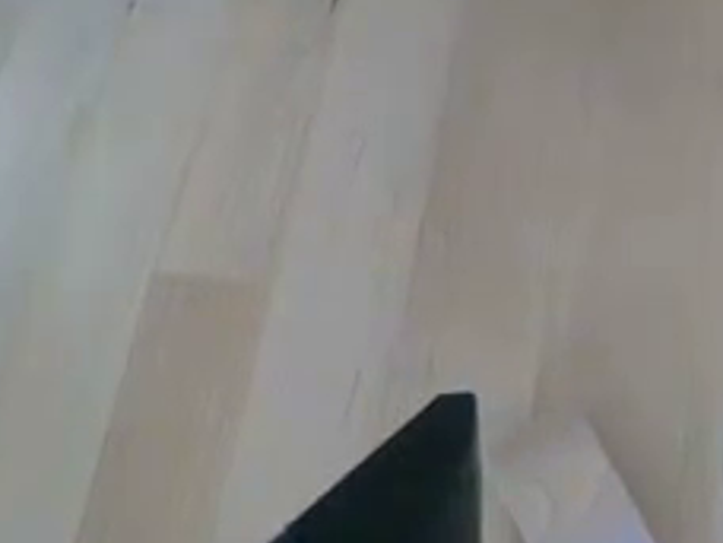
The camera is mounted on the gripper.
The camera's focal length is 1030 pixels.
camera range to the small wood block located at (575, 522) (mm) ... 271
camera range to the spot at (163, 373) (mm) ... 364
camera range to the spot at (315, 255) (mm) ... 363
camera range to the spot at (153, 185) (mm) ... 398
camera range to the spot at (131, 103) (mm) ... 417
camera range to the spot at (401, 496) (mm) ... 80
